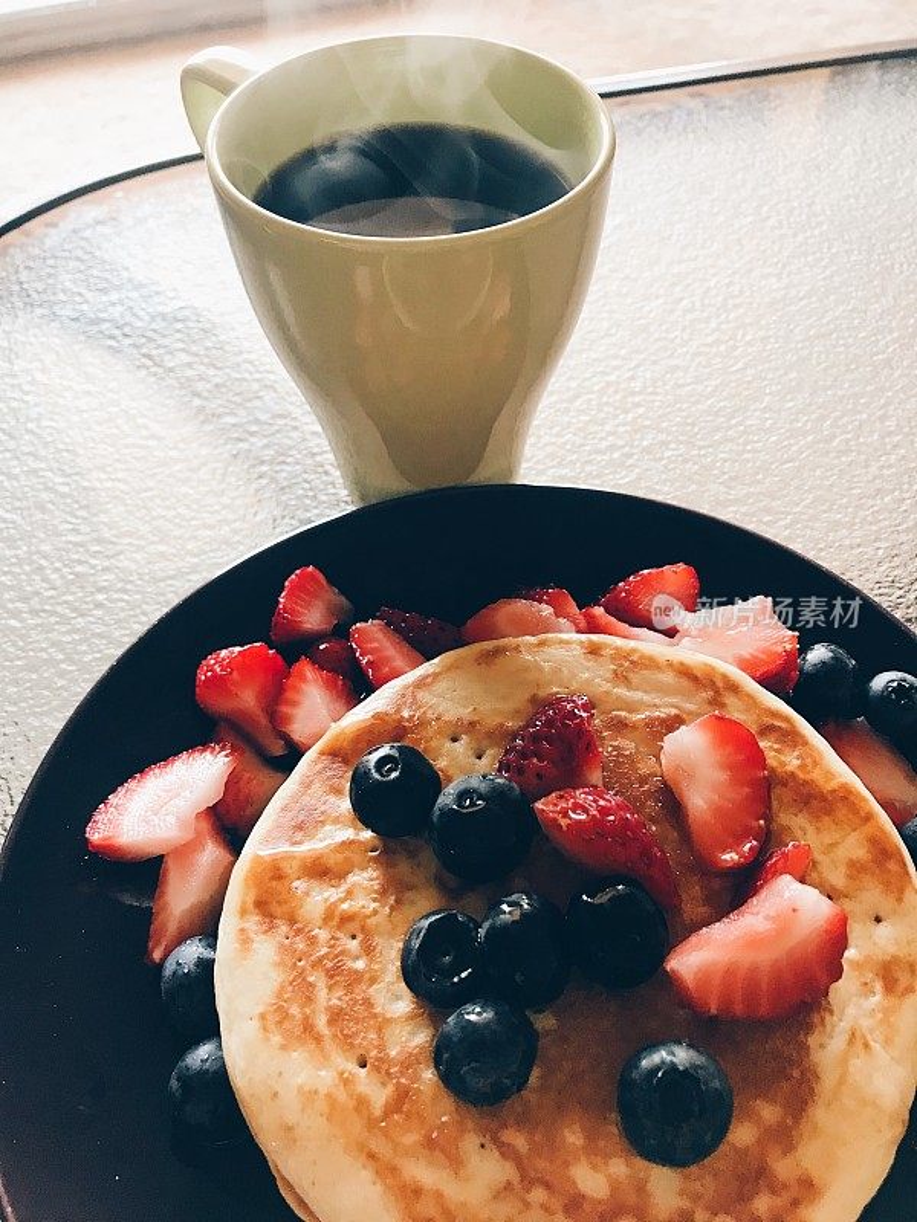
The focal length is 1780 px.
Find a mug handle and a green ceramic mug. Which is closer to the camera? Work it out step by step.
Mug handle: pixel (213, 84), depth: about 39.5 cm
Green ceramic mug: pixel (407, 300), depth: about 35.5 cm
Comparison: 35.5 < 39.5
Answer: green ceramic mug
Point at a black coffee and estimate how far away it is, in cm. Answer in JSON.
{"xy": [411, 182], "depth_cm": 39.1}
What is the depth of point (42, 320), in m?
0.487
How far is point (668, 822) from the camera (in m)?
0.352
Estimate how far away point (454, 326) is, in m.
0.362
